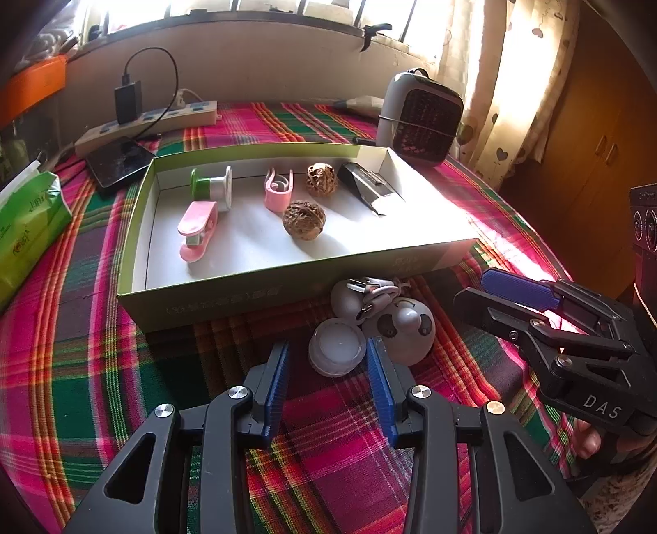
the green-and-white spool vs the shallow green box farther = the green-and-white spool
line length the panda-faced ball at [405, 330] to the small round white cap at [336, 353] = 4.1 cm
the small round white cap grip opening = 2.8 cm
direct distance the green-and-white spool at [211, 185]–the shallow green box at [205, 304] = 10.0 cm
